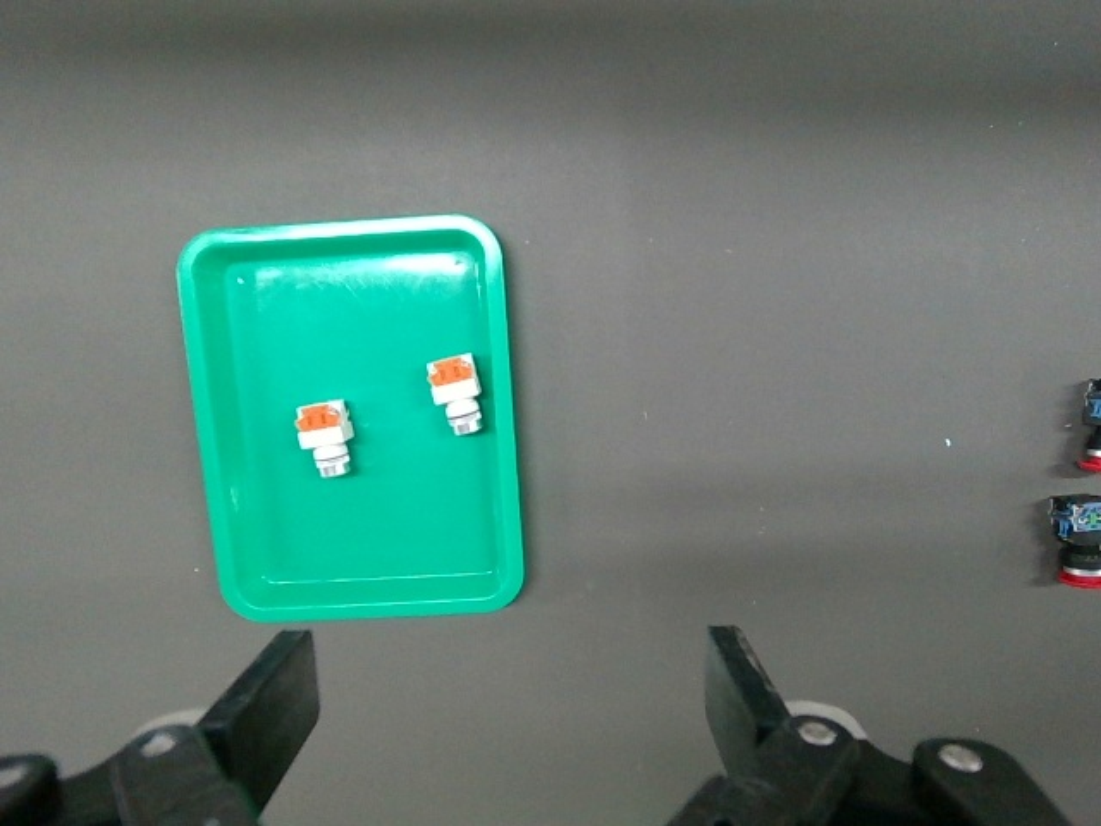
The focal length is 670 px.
The true width of the shallow green plastic tray at column 303, row 314 is 262 mm.
Along the camera's viewing axis, the shallow green plastic tray at column 303, row 314 is 567 mm out.
